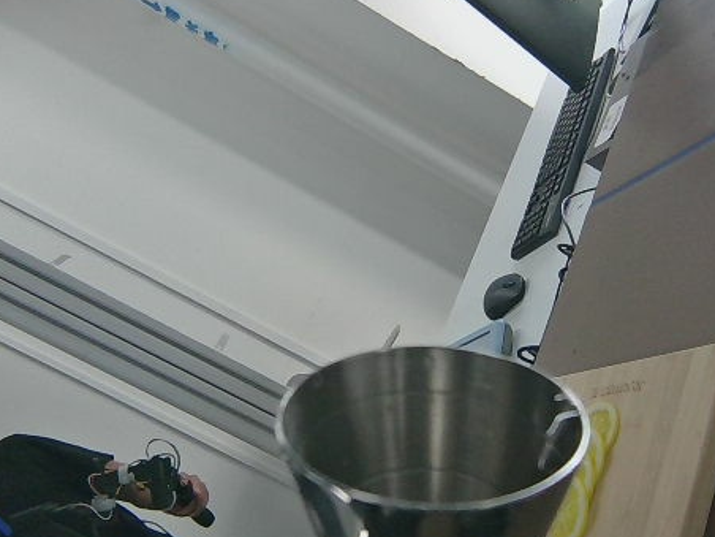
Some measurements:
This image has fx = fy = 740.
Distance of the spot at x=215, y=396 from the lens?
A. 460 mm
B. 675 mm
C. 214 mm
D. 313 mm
B.
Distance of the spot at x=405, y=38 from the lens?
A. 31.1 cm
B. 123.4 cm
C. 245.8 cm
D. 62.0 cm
C.
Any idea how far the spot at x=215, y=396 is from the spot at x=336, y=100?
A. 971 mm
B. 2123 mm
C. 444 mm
B.
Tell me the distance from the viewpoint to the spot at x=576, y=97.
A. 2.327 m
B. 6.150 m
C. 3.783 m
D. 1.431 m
D.
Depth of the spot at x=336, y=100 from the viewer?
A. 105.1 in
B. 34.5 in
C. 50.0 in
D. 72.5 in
A.
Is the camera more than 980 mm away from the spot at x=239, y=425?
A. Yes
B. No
B.
